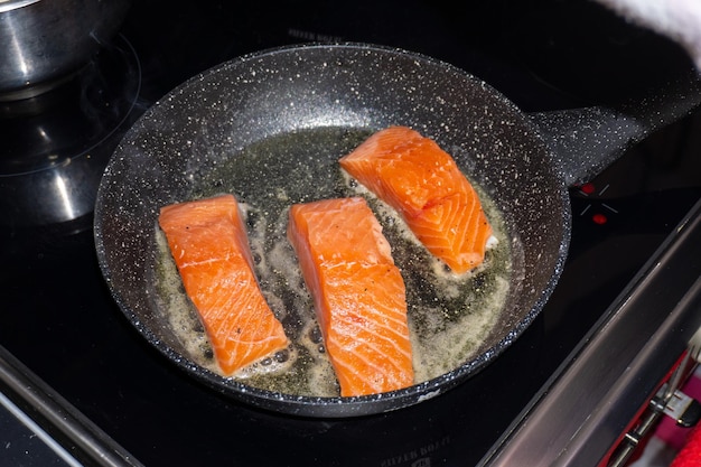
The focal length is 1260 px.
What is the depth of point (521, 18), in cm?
92.8
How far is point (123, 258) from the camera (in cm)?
77.2
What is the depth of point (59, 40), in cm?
78.8
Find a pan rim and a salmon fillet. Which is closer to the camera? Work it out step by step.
Pan rim: at (336, 401), depth: about 67.4 cm
Salmon fillet: at (353, 293), depth: about 74.9 cm
Compare the depths: 67.4 < 74.9
Answer: pan rim
